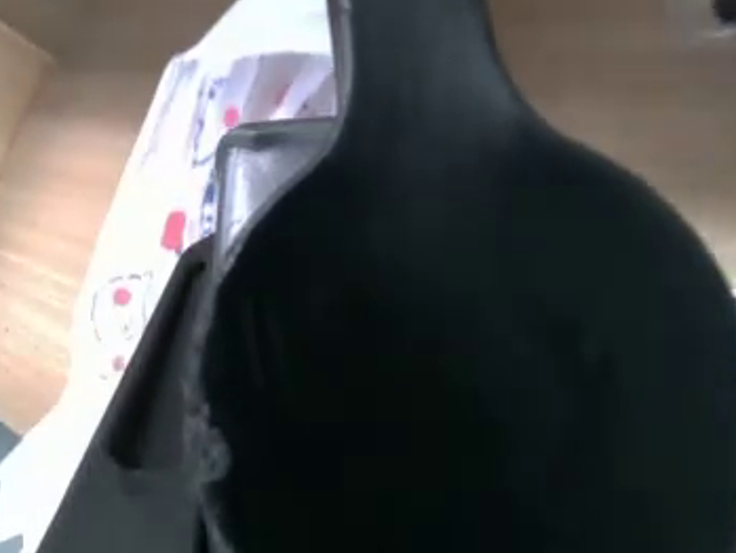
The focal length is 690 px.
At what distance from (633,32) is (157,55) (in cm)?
38.1

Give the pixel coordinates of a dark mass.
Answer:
[488, 338]

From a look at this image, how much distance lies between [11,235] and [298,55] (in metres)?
0.38

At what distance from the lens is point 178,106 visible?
1.320 ft

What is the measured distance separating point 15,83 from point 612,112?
1.760ft

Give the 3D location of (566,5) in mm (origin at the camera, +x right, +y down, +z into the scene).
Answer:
(113, -157, 423)

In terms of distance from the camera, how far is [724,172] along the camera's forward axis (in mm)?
356

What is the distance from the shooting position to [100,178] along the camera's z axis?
573mm

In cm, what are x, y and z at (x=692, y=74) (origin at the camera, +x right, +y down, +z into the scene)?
(16.3, -10.2, 37.7)

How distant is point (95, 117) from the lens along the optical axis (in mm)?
603

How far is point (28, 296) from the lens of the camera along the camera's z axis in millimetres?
562

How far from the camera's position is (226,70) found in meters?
0.40

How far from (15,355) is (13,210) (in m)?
0.15

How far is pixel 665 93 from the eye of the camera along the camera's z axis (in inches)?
14.97

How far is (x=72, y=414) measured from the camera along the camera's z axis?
14.73 inches
